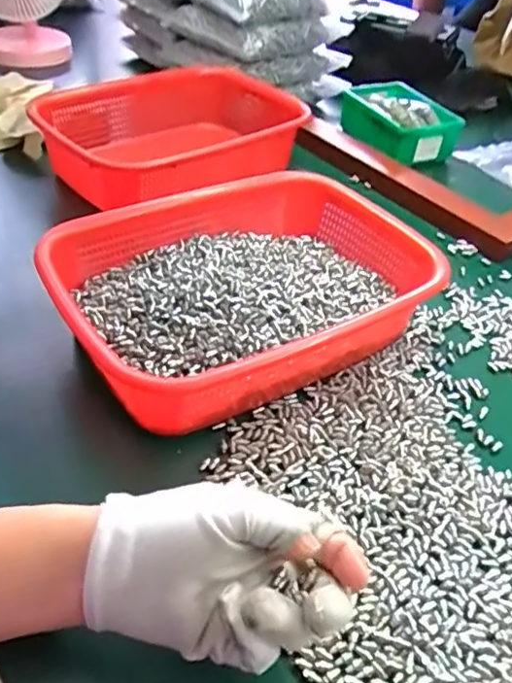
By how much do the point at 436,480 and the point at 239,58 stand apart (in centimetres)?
62.1

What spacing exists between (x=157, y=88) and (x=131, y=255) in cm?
33.6

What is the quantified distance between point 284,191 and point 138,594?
15.50 inches

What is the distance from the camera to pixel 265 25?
769 millimetres

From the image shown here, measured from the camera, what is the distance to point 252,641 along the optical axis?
9.84 inches

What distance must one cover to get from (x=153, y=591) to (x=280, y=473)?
152 mm

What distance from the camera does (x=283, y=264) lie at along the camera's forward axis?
0.511m

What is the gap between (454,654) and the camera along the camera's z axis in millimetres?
307

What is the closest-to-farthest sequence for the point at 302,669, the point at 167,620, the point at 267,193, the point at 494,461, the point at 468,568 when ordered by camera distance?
the point at 167,620
the point at 302,669
the point at 468,568
the point at 494,461
the point at 267,193

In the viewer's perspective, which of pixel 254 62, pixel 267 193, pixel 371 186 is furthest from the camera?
pixel 254 62

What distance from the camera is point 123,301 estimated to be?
44.7 centimetres

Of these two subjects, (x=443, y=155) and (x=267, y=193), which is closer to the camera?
(x=267, y=193)

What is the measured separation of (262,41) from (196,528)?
2.334ft

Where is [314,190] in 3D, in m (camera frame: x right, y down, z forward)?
(0.054, -0.140, 0.551)

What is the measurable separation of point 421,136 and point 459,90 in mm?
266

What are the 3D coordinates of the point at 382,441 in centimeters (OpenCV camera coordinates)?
(8.8, 7.0, 41.3)

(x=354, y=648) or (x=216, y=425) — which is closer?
(x=354, y=648)

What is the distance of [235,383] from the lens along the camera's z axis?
37.1 centimetres

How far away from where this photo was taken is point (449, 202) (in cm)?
71.8

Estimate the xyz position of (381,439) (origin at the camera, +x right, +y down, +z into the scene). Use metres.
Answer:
(0.088, 0.069, 0.413)

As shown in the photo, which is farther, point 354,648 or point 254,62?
point 254,62

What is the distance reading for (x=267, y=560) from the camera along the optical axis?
0.899 feet

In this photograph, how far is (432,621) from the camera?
1.045 feet
